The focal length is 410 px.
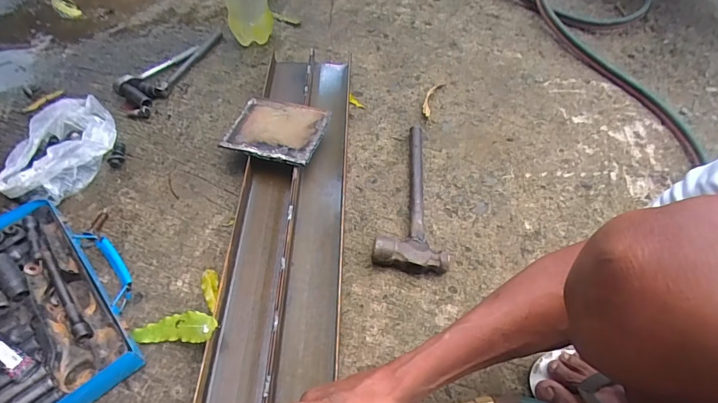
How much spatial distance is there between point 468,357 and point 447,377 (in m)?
0.025

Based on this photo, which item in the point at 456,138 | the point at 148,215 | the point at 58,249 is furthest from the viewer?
the point at 456,138

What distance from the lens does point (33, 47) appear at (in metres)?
0.839

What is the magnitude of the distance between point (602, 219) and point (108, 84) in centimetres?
90.8

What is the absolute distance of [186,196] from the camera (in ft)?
2.061

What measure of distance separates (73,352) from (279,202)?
306 mm

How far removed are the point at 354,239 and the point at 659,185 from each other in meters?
0.519

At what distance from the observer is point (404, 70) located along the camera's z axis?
78.4 centimetres

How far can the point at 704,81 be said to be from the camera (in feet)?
2.696

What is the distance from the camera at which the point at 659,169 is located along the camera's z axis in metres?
0.693

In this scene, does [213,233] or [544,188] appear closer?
[213,233]

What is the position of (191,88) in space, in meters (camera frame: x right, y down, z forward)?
(-0.313, -0.212, 0.765)

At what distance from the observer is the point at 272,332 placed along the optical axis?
0.470 meters

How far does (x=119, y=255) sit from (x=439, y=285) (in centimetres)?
43.9

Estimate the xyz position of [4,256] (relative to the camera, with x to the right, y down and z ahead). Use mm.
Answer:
(-446, 69, 514)

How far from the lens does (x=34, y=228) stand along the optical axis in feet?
1.814

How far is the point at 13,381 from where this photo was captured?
1.405 feet

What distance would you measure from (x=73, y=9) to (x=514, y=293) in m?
1.093

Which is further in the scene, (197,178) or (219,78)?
(219,78)

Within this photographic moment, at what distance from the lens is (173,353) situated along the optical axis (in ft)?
1.627

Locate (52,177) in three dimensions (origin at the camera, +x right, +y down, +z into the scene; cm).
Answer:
(-45.7, -3.6, 61.0)

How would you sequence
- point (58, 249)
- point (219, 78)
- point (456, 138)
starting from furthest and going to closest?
point (219, 78)
point (456, 138)
point (58, 249)
